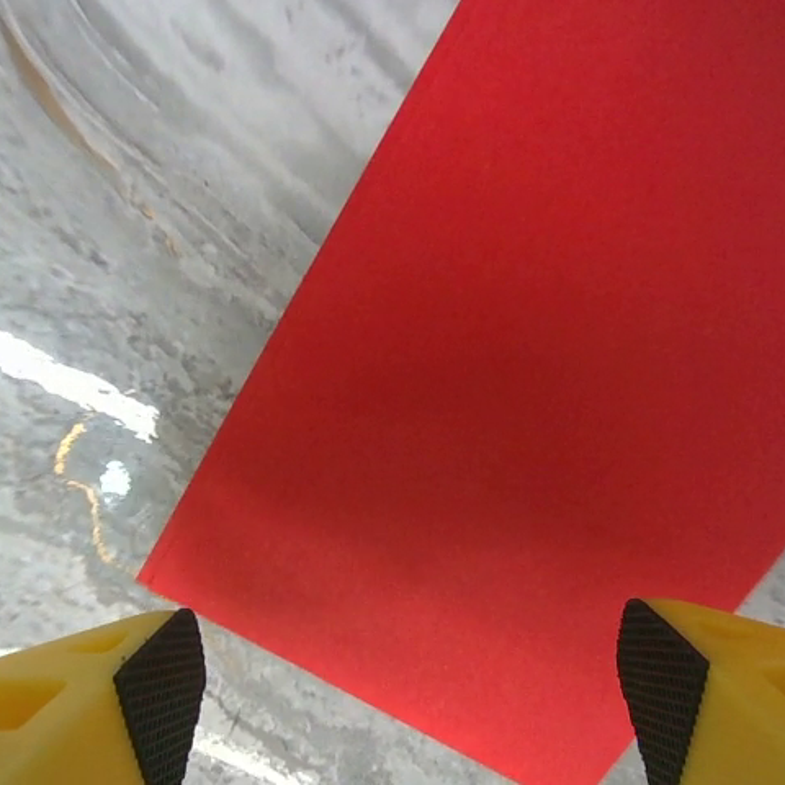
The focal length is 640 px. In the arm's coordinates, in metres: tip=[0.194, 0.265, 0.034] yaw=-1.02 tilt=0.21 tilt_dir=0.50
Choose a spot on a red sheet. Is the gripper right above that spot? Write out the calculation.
Red sheet: at (602, 326)
Where the gripper would land: (407, 568)
Offset right in the image ≈ 0.033 m
Offset up in the image ≈ 0.042 m
Image right, in the arm's axes = (cos(yaw), sin(yaw)) = (cos(-1.02), sin(-1.02)) = (0.523, -0.852)
Image up, in the arm's axes = (-sin(yaw), cos(yaw)) = (0.852, 0.523)
Move = offset right × image right + offset up × image up = 0.033 × (0.523, -0.852) + 0.042 × (0.852, 0.523) = (0.053, -0.006) m
Target = tip + move = (0.194, 0.265) + (0.053, -0.006) = (0.247, 0.259) m
Length of the move = √(0.053² + (-0.006)²) = 0.053 m
Lined up (within 0.02 m)? 0.053 ≥ 0.02, so no
